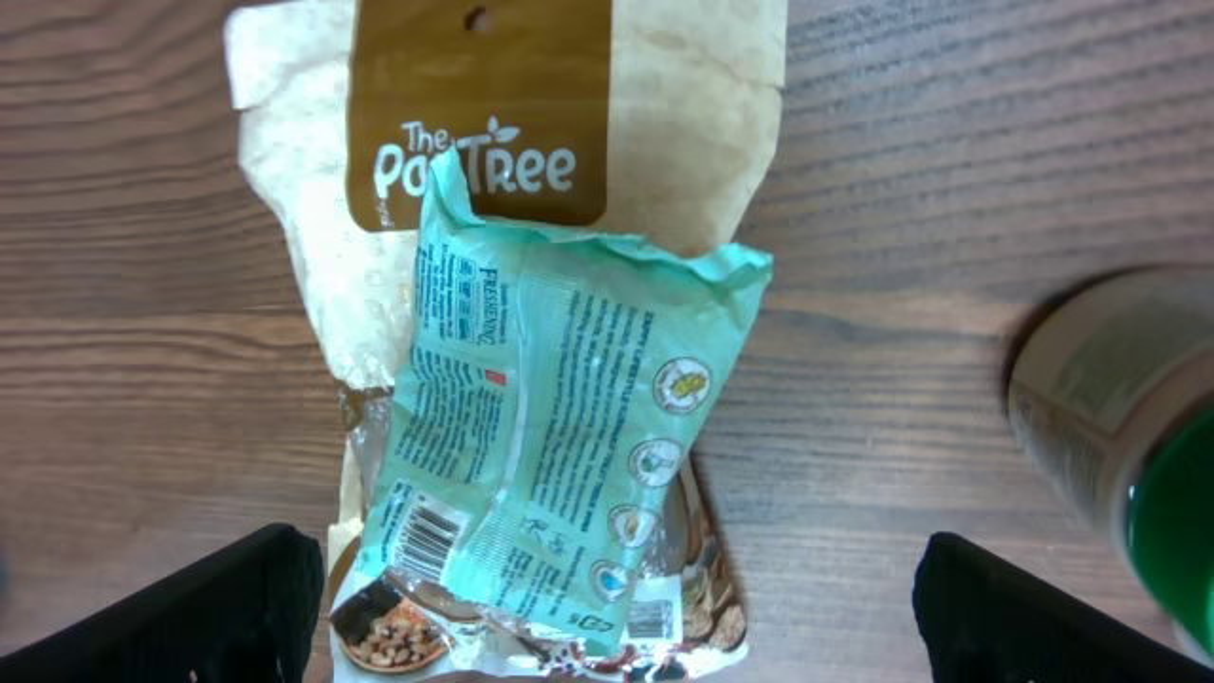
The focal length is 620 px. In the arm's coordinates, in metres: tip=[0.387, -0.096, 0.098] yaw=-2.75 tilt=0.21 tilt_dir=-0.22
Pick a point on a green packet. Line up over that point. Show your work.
Green packet: at (583, 329)
Spot straight below the gripper: (638, 435)
Offset right in the image ≈ -0.012 m
Offset up in the image ≈ 0.023 m
Image right, in the arm's axes = (cos(yaw), sin(yaw)) = (cos(-2.75), sin(-2.75)) = (-0.924, -0.382)
Image up, in the arm's axes = (-sin(yaw), cos(yaw)) = (0.382, -0.924)
Move = offset right × image right + offset up × image up = -0.012 × (-0.924, -0.382) + 0.023 × (0.382, -0.924) = (0.020, -0.017) m
Target = tip + move = (0.387, -0.096) + (0.020, -0.017) = (0.407, -0.113) m
Length of the move = √(0.020² + (-0.017)²) = 0.026 m
Already lined up (within 0.02 m)? 0.026 ≥ 0.02, so no
